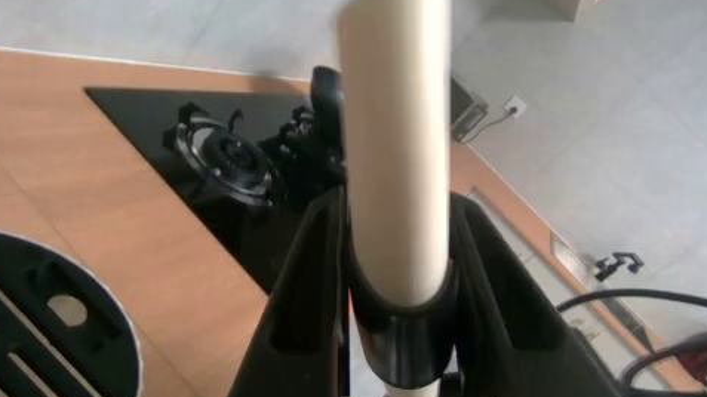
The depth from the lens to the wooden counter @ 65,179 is 52 centimeters.
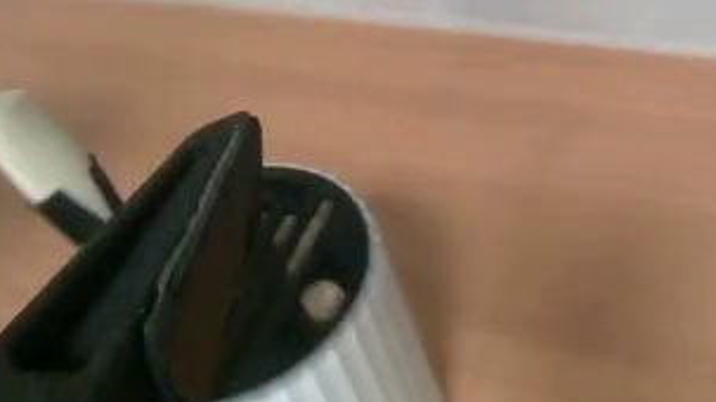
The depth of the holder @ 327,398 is 36 centimeters.
